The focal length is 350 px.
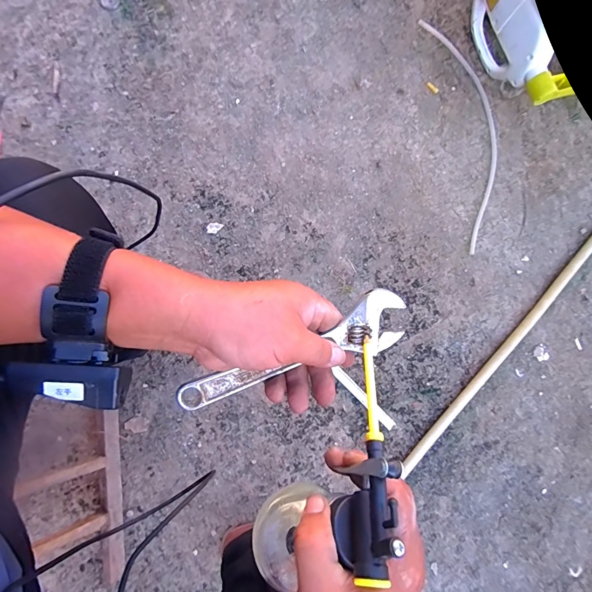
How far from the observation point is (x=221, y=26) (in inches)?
30.40

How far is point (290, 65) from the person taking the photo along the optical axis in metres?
0.78

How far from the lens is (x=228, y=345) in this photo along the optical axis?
23.7 cm

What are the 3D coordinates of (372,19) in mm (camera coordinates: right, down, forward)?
(170, -613, 785)

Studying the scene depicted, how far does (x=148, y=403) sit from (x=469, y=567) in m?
0.71

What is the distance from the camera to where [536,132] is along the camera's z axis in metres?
0.79

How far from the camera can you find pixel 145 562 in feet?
2.19

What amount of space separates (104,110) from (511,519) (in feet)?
3.93

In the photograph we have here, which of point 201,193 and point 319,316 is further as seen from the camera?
point 201,193

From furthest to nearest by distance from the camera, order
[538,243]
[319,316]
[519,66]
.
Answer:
[538,243]
[519,66]
[319,316]

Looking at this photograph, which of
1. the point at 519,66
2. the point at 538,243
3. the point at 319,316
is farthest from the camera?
the point at 538,243

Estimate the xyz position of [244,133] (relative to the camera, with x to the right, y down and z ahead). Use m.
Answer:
(-0.112, -0.353, 0.769)

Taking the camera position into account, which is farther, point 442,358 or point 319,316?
point 442,358

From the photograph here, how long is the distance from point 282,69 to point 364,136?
9.26 inches

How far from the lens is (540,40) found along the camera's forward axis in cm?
65.0

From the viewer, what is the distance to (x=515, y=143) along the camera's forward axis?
0.78 m

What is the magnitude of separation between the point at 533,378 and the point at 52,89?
1.19m

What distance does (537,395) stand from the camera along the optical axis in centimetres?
73.7

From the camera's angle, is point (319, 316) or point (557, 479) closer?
point (319, 316)

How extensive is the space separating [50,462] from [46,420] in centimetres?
7.8

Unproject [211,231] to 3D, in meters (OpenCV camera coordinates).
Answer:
(-0.176, -0.135, 0.742)

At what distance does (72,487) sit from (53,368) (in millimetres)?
598

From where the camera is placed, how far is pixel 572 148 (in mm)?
783
